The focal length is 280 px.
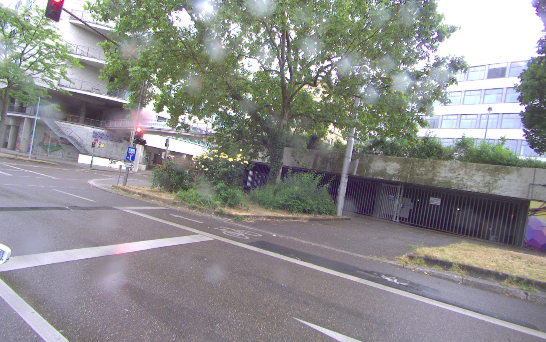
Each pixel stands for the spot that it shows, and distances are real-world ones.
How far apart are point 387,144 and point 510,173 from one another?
6838 mm

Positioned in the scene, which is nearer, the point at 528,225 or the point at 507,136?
the point at 528,225

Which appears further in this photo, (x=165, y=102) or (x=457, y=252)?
(x=165, y=102)

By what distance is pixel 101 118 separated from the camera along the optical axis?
46.4 meters

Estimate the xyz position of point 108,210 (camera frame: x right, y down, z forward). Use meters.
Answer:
(-4.79, 0.88, 8.10)

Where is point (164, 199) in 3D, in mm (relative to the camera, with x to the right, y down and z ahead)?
(-4486, 829, 11481)

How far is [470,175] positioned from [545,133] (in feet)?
22.7

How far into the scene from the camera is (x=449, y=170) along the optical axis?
1623cm

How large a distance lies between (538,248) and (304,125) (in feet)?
45.8

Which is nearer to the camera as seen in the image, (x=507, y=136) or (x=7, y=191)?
(x=7, y=191)

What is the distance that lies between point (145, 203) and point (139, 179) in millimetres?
17723

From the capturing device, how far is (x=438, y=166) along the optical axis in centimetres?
1664

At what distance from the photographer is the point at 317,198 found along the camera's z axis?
45.3 ft

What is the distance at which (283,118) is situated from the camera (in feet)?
53.6

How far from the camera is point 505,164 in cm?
1483

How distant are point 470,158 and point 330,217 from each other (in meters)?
9.34

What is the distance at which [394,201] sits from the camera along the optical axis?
1895cm

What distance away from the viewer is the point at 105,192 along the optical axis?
12.3m

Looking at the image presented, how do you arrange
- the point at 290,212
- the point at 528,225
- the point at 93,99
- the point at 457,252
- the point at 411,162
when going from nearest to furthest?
the point at 457,252 < the point at 290,212 < the point at 528,225 < the point at 411,162 < the point at 93,99

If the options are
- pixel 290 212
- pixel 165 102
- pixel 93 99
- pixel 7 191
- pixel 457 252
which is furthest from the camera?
pixel 93 99

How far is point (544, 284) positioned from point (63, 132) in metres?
46.6

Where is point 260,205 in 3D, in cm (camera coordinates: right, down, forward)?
(-65, 123, 1353)

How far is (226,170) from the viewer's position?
1101 centimetres
